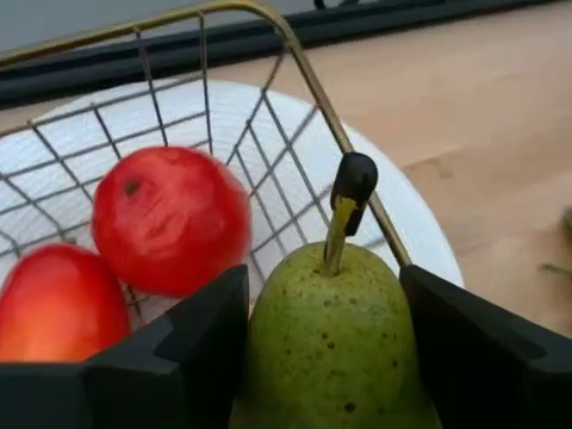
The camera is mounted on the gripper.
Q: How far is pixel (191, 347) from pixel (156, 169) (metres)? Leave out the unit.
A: 0.129
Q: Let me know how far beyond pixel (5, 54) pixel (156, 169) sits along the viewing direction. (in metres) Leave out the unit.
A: 0.047
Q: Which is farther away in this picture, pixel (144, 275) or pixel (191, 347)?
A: pixel (144, 275)
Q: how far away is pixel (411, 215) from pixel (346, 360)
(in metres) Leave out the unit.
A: 0.222
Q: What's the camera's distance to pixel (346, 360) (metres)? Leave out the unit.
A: 0.075
